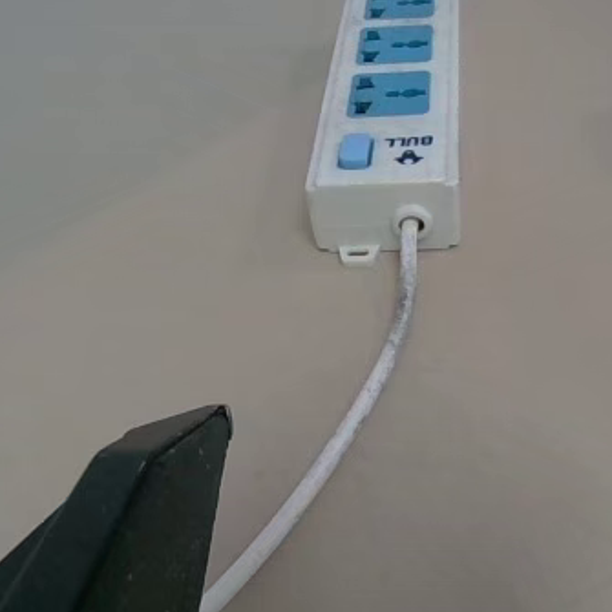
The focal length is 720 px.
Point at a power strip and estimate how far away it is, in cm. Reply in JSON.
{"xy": [390, 112], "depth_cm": 26.4}
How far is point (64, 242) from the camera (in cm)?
27.6
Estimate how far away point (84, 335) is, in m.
0.25
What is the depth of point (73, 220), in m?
0.28
